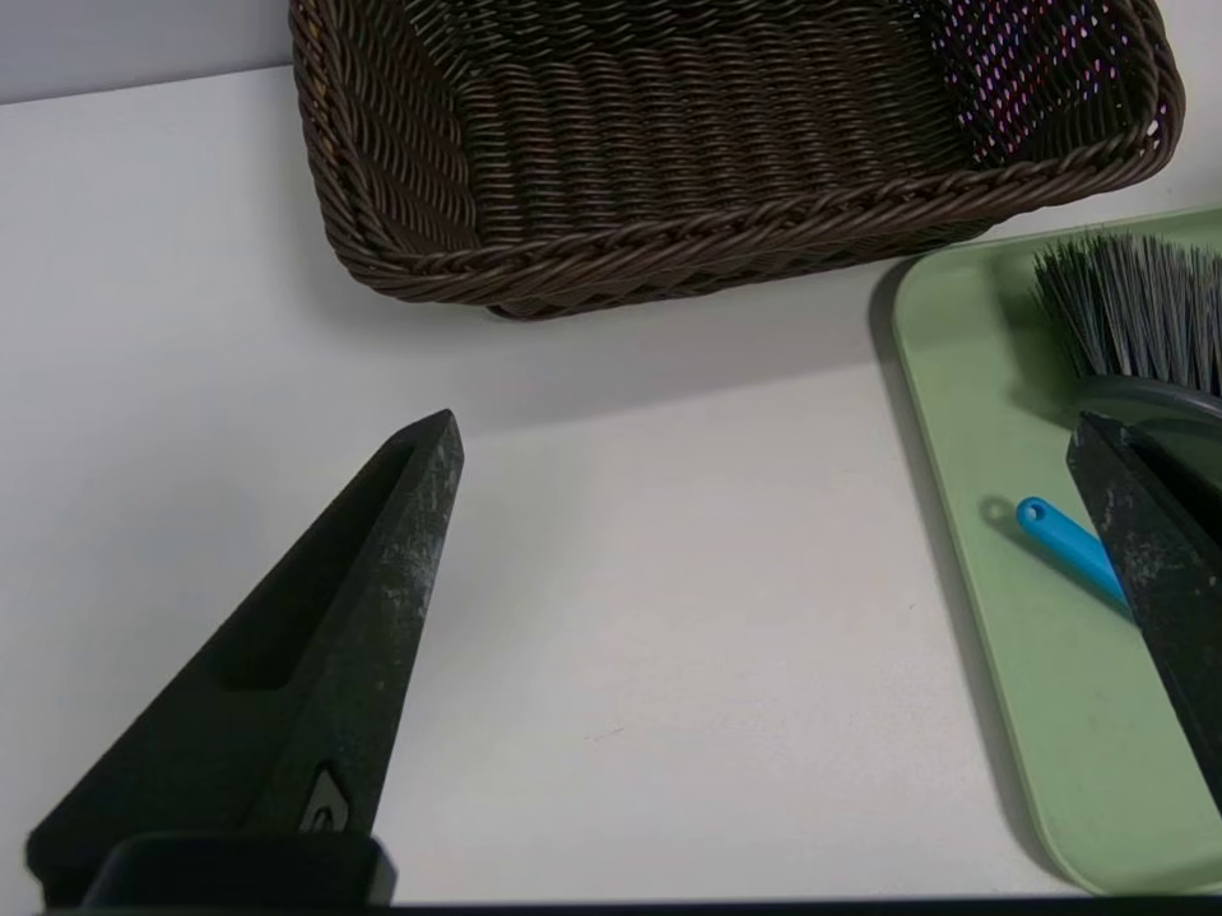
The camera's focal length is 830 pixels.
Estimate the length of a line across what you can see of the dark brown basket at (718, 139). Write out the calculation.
True size ~ 29.0 cm
Opposite edges: (309, 159), (1169, 159)
Size in pixels = 1169 - 309 = 860 px
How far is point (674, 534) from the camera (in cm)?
33.8
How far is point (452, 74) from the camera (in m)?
0.38
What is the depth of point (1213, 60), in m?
0.42
